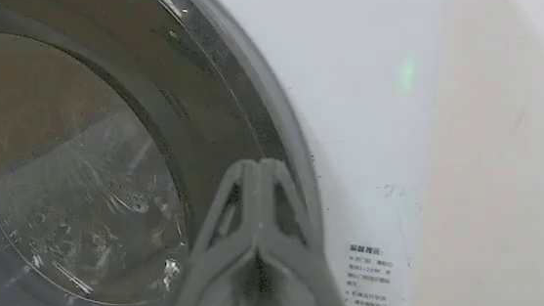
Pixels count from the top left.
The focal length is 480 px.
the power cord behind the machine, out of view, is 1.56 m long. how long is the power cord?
1.56 m

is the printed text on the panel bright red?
no, the printed text is dark grey or black.

please estimate depth for the washing machine at (369, 43)
Around 29.2 centimeters

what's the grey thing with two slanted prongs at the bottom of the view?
the gripper

Say the depth of point (484, 64).
Around 74.6 centimeters

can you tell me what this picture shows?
a grey gripper is in front of a white machine with a big round see-through door, with some small dark printed text on its front and a pale surface off to the right.

